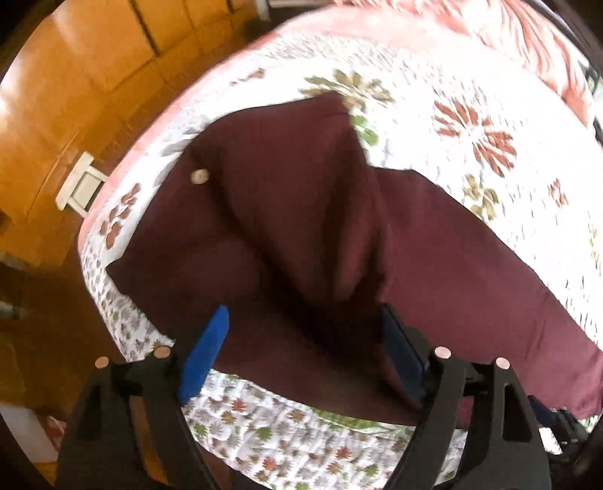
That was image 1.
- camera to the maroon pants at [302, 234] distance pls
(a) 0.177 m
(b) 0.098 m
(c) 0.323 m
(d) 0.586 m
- a
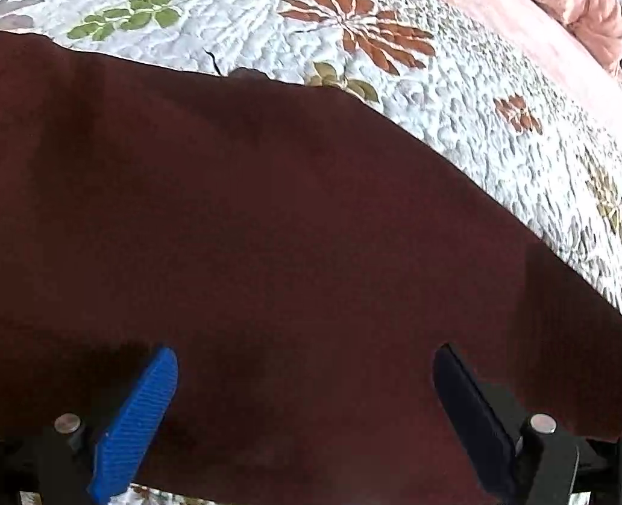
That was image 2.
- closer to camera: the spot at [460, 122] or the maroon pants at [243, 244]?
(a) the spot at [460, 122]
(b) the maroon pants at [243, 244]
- b
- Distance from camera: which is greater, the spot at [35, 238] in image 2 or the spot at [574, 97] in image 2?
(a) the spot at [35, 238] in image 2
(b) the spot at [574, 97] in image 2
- b
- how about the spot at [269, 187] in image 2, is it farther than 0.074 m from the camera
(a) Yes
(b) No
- a
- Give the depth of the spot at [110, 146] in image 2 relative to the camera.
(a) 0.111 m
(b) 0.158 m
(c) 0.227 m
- b
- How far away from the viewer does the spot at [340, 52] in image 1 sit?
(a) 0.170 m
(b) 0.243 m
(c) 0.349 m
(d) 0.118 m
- c
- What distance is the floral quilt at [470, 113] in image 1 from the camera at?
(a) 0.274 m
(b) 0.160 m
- a
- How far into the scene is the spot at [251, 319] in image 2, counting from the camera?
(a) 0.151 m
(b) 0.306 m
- a
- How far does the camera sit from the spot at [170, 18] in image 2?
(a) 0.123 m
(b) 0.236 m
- b
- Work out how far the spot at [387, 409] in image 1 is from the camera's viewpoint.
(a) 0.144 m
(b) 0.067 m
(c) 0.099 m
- a
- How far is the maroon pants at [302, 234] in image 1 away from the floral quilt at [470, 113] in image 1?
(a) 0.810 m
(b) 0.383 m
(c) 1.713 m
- b
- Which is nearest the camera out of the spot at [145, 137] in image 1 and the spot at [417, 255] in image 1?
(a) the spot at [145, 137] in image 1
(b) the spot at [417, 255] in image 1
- b
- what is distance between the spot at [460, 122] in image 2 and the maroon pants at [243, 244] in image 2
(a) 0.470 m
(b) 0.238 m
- b
